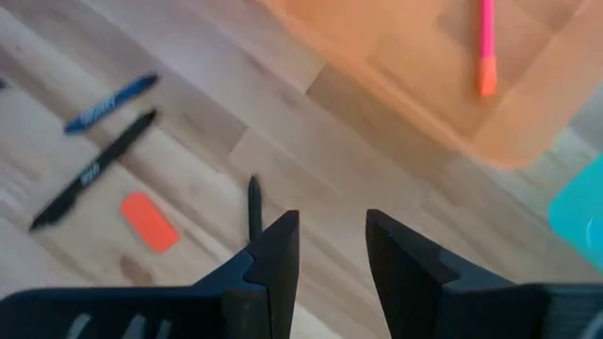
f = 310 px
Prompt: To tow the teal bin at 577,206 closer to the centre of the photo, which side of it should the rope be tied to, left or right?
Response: Left

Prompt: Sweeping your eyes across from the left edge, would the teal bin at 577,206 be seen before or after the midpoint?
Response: After

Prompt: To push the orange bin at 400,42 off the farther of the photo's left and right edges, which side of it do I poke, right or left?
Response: Right

